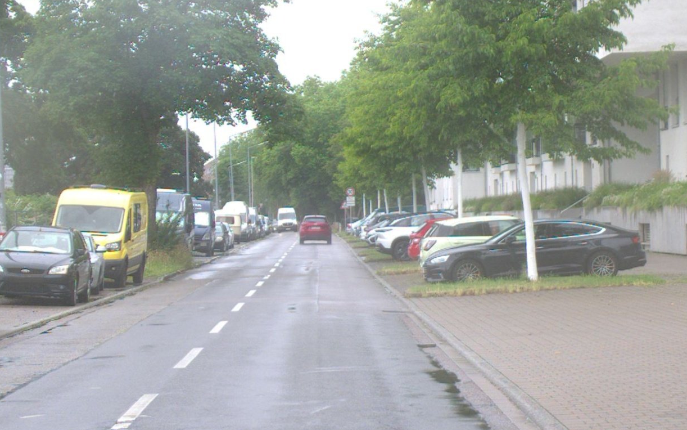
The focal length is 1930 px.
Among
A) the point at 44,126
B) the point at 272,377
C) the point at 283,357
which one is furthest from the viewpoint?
the point at 44,126

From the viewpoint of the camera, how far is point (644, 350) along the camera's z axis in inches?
752

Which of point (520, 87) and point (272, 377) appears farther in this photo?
point (520, 87)

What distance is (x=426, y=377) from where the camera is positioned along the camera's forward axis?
58.1 ft

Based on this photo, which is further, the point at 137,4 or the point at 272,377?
the point at 137,4

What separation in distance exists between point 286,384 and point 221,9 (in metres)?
50.1

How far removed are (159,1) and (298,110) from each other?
789 cm

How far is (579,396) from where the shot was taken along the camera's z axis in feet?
49.0

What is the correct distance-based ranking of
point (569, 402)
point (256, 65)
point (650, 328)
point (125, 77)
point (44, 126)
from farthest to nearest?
point (44, 126)
point (256, 65)
point (125, 77)
point (650, 328)
point (569, 402)

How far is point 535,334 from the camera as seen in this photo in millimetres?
22552

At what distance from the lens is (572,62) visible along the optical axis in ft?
122

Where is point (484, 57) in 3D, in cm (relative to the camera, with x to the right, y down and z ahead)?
(267, -298, 3667)

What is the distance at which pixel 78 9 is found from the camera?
214 ft

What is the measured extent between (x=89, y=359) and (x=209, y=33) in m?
42.0

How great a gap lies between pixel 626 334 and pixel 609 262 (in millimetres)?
18467

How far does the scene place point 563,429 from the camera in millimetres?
13047

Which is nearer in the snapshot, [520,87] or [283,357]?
[283,357]

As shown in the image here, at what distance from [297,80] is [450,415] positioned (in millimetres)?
50871

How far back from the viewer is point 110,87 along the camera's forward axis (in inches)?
2408

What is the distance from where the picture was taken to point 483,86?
118 feet

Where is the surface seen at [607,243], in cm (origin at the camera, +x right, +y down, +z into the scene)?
(553, 59, 4034)

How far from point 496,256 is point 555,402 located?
25470mm

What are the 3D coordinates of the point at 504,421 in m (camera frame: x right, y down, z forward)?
(1.14, 1.46, 13.65)
